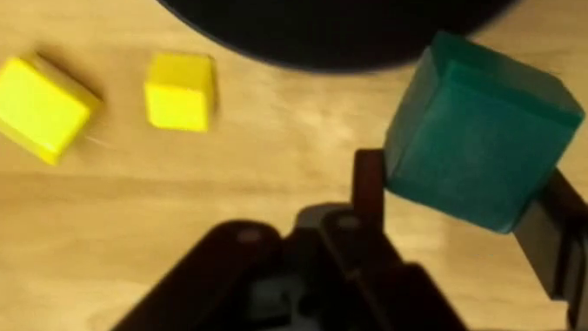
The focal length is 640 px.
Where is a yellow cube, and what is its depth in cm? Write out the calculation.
Location: (36, 104)
Endpoints: (11, 139), (60, 70)
Apparent size = √((60 - 11)² + (139 - 70)²) = 85 px
Real size ≈ 3.9 cm
Depth = focal length × real size / apparent size = 640 × 3.9 / 85 = 29.4 cm
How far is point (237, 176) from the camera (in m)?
0.338
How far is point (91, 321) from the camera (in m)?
0.409
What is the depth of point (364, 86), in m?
0.302
